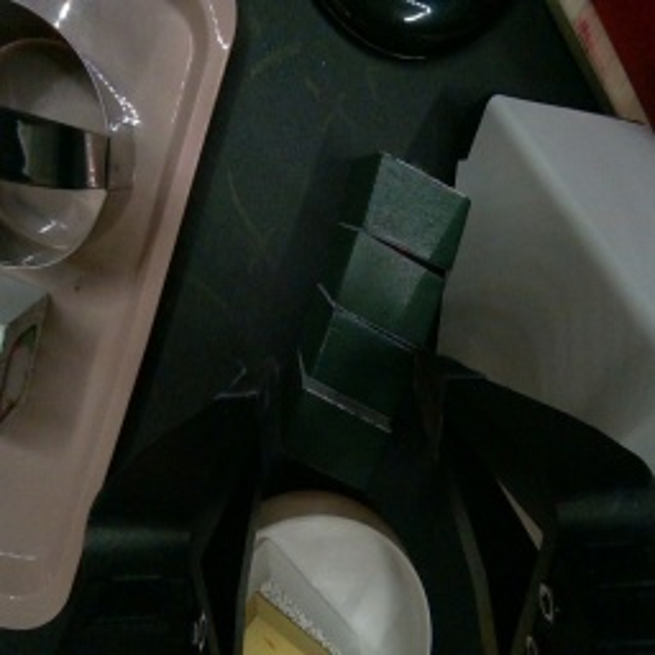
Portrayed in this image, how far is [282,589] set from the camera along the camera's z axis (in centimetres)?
17.7

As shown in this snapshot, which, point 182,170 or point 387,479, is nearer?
point 182,170

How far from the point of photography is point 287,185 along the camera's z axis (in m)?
0.159

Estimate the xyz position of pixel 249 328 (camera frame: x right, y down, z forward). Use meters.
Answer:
(-0.033, 0.001, 0.166)

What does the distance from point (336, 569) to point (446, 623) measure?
6.6 centimetres

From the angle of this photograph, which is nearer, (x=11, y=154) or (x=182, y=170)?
(x=11, y=154)

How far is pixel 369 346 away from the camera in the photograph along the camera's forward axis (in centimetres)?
14.4

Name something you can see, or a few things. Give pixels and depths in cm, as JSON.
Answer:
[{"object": "small bowl", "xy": [333, 576], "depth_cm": 19.6}, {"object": "dark green stepped block", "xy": [385, 295], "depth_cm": 14.2}]

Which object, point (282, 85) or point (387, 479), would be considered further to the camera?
point (387, 479)

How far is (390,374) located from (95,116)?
12.7 centimetres

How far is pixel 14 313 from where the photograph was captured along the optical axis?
12.8 cm

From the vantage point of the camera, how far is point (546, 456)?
79 millimetres

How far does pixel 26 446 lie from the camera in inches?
6.27

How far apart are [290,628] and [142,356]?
4.16 inches

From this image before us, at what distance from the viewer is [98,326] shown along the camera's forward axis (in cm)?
15.6

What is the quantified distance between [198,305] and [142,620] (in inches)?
4.21

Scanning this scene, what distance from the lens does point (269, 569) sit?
17.8 cm

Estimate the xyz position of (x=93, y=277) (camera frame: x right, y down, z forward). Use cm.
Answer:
(-9.0, -1.4, 15.3)
